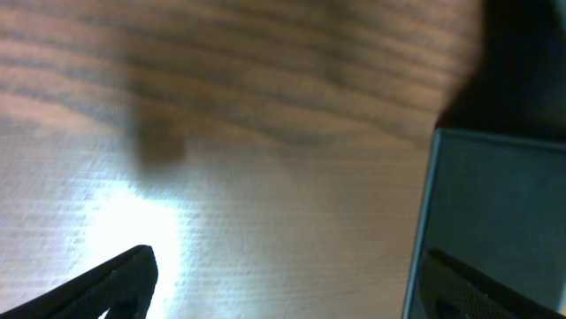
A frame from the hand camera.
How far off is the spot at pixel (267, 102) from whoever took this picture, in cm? Approximately 14.6 centimetres
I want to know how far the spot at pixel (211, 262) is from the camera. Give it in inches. Approximately 6.2 inches
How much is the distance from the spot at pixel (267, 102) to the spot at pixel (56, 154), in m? Approximately 0.098 metres
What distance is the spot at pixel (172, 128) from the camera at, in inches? Approximately 5.4 inches
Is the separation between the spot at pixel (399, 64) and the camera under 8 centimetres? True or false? False
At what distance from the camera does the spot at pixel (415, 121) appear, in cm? Approximately 17.4 centimetres
